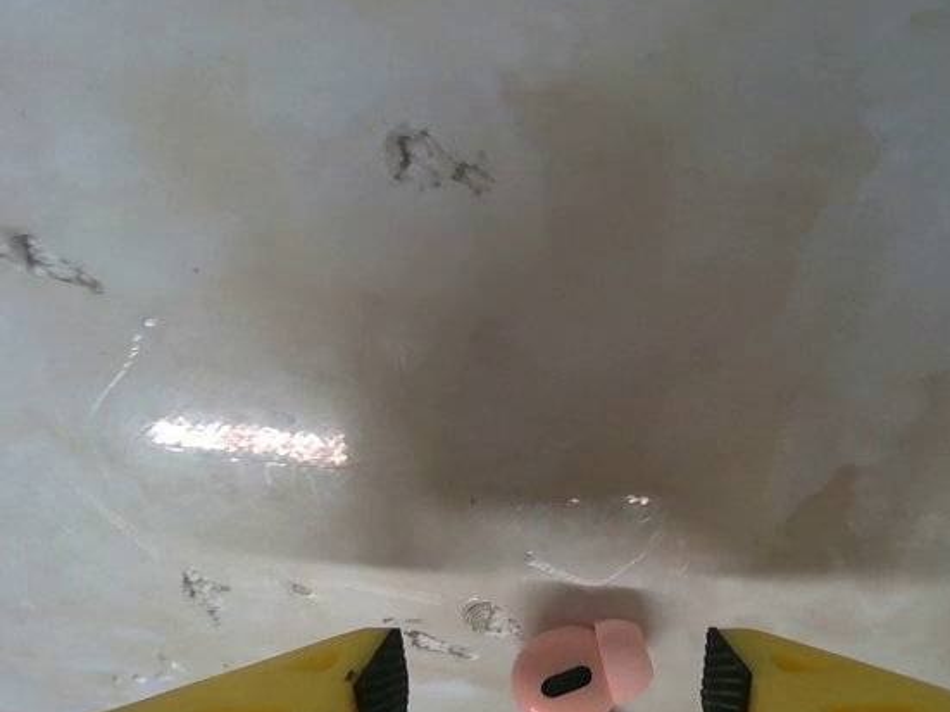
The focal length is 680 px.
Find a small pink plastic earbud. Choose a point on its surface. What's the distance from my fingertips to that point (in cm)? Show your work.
Where the fingertips would meet: at (556, 661), depth ≈ 9.3 cm
Small pink plastic earbud: at (576, 669), depth ≈ 10.3 cm
Forward = object depth - fingertip depth = 10.3 - 9.3 = 1.0 cm
Right of the fingertips ≈ 0.3 cm
Down from the fingertips ≈ 0.5 cm
Distance = √(forward² + right² + down²) = √(1.0² + 0.3² + 0.5²) = 1.2 cm
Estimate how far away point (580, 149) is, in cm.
8.2
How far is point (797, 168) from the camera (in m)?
0.08
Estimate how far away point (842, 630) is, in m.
0.11
